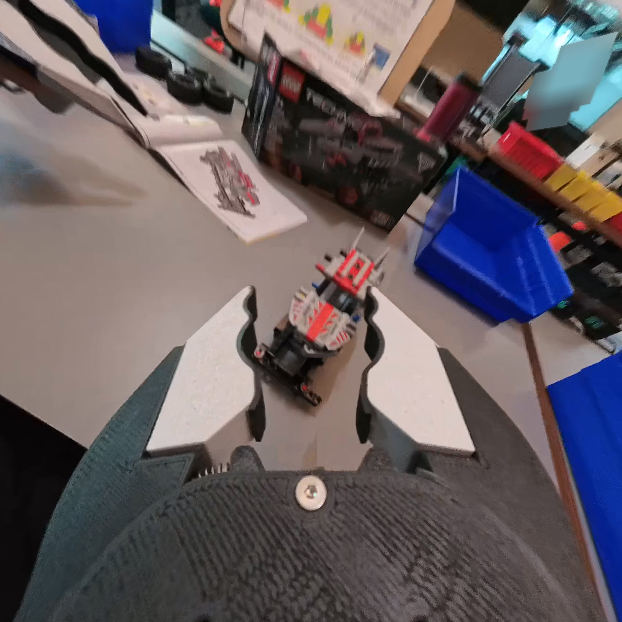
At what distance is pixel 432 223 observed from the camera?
0.48 metres

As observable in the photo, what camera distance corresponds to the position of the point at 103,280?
0.734 ft

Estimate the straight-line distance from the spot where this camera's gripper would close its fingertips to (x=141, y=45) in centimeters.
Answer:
66.3

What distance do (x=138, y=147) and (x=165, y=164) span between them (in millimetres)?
39

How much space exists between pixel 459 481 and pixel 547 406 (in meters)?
0.45

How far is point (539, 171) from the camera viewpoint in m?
1.38

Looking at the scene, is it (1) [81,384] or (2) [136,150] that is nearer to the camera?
(1) [81,384]

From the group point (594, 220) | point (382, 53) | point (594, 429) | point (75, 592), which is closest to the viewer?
point (75, 592)

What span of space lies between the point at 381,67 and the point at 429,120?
0.16 m

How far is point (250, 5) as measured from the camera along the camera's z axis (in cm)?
43.3

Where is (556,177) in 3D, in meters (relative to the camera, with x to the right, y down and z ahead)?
(1.296, -0.704, 1.378)

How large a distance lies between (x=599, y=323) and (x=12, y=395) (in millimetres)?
886

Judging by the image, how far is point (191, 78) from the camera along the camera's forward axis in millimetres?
458

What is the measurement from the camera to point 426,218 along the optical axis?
0.59 m

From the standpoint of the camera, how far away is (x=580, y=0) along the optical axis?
12.100 ft

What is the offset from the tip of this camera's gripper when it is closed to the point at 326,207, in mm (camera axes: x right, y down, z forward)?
(27, -162, 292)

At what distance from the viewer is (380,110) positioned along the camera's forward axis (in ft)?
1.20

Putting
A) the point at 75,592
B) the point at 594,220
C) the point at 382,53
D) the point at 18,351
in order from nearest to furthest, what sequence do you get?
the point at 75,592 → the point at 18,351 → the point at 382,53 → the point at 594,220

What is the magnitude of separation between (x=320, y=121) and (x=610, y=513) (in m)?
0.58

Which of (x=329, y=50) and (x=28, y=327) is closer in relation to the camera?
(x=28, y=327)

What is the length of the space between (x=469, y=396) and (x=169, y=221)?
1.050ft

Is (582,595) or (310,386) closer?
(582,595)

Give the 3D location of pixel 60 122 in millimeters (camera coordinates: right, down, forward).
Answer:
(-296, -222, 308)

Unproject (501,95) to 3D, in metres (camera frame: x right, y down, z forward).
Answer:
(1.392, -1.572, 1.906)

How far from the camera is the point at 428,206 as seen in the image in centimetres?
64.5

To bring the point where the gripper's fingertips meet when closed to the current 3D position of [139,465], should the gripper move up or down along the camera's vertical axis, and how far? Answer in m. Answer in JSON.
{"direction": "down", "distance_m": 0.048}

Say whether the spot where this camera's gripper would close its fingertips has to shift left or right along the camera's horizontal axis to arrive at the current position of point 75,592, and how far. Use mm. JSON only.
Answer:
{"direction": "left", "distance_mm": 35}
